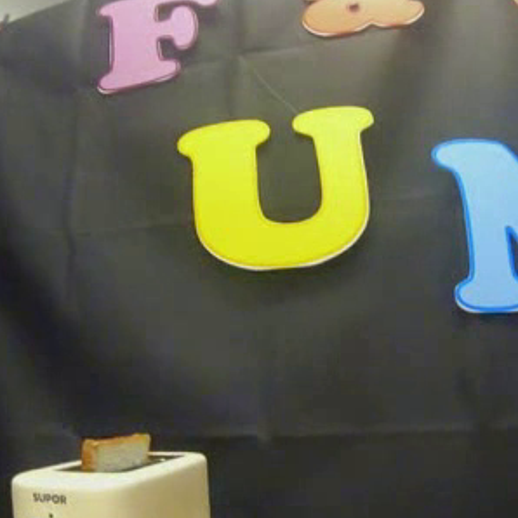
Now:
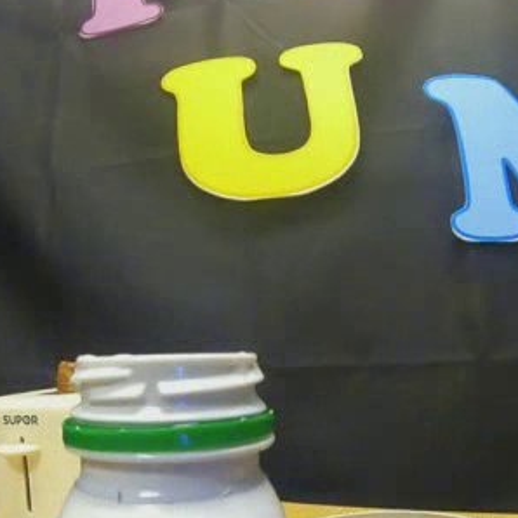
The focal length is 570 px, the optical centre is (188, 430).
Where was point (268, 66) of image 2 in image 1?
[282, 131]
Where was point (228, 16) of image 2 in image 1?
[243, 75]
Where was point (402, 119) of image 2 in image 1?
[411, 186]
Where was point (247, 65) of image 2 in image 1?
[261, 129]
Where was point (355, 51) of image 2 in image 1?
[366, 115]
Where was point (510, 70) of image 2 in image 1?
[516, 132]
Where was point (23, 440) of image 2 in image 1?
[52, 517]
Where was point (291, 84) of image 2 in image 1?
[303, 150]
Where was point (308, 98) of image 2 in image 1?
[320, 165]
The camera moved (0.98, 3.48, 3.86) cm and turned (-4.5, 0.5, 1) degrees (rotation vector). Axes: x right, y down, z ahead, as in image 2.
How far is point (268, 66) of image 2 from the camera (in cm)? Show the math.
Match in image 1: (282, 131)
Lens distortion: too large to triangulate
Depth ≈ 71.4 cm
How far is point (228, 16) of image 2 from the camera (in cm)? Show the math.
Match in image 1: (243, 75)
Lens distortion: too large to triangulate
Depth ≈ 72.3 cm
